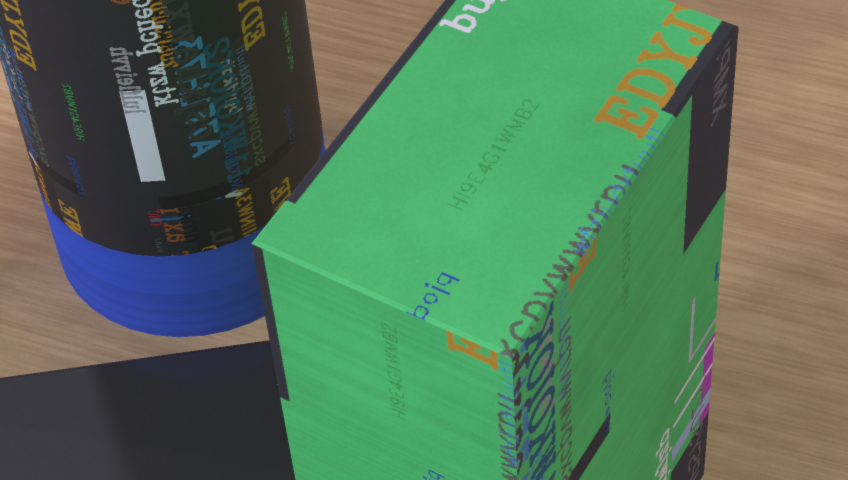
nearer of the spot at (170, 354) and the spot at (427, 344) ... the spot at (427, 344)
distance camera to the spot at (106, 313) ... 684mm
camera range to the spot at (526, 77) ... 488mm
